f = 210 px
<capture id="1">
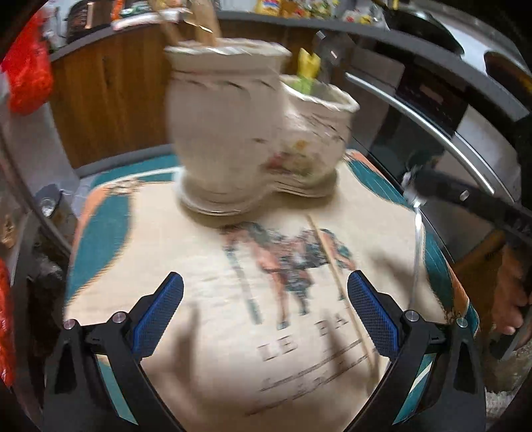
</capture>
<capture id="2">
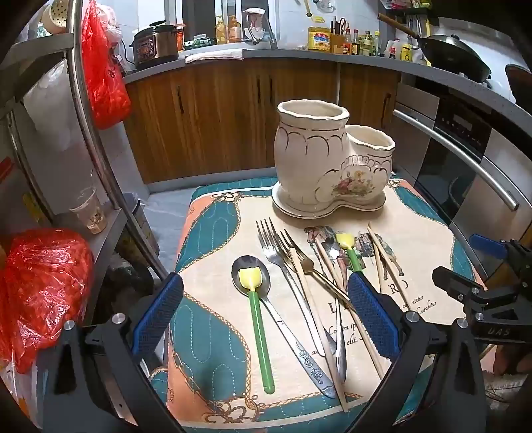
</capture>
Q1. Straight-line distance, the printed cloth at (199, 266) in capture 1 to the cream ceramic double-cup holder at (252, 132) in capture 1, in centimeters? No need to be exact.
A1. distance from the printed cloth at (199, 266) in capture 1 to the cream ceramic double-cup holder at (252, 132) in capture 1 is roughly 11 centimeters

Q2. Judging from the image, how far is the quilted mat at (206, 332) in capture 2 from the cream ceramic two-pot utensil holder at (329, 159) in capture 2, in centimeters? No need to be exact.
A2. The segment joining the quilted mat at (206, 332) in capture 2 and the cream ceramic two-pot utensil holder at (329, 159) in capture 2 has a length of 22 centimeters.

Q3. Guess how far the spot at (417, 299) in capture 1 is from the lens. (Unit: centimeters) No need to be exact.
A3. The distance between the lens and the spot at (417, 299) in capture 1 is 16 centimeters.

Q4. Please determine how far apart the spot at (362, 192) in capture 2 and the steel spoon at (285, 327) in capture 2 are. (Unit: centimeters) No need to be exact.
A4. Measured in 3D, the distance from the spot at (362, 192) in capture 2 to the steel spoon at (285, 327) in capture 2 is 20 centimeters.

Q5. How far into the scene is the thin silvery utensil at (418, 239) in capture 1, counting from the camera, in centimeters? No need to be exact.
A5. In camera coordinates, the thin silvery utensil at (418, 239) in capture 1 has a depth of 22 centimeters.

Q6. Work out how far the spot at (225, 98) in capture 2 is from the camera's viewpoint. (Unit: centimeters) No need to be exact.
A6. The spot at (225, 98) in capture 2 appears at a camera distance of 89 centimeters.

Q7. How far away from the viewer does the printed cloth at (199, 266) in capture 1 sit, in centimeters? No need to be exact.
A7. Along the camera's viewing axis, the printed cloth at (199, 266) in capture 1 is 16 centimeters out.

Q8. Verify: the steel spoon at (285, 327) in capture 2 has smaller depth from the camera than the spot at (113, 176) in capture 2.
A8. Yes.

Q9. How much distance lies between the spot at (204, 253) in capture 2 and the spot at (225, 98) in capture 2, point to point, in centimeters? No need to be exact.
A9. The Euclidean distance from the spot at (204, 253) in capture 2 to the spot at (225, 98) in capture 2 measures 92 centimeters.

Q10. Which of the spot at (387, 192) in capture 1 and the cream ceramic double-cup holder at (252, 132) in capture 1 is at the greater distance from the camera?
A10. Between the spot at (387, 192) in capture 1 and the cream ceramic double-cup holder at (252, 132) in capture 1, the more distant from the lens is the spot at (387, 192) in capture 1.

